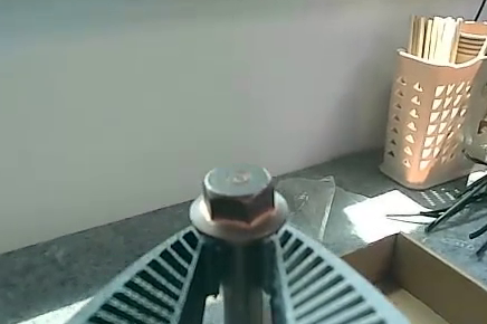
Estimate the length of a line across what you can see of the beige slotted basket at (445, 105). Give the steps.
True size ≈ 20.2 cm
Edges: (435, 186), (464, 21)
Size in pixels = √((464 − 435)² + (186 − 21)²) = 168 px
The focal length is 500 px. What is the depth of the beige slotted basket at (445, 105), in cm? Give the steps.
Depth = focal length × true size / size in pixels = 500 × 20.2 / 168 = 60.1 cm
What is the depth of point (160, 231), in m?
0.520
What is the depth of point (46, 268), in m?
0.462
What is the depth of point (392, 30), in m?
0.644
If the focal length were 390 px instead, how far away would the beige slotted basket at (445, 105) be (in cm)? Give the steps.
Depth = focal length × true size / size in pixels = 390 × 20.2 / 168 = 46.9 cm
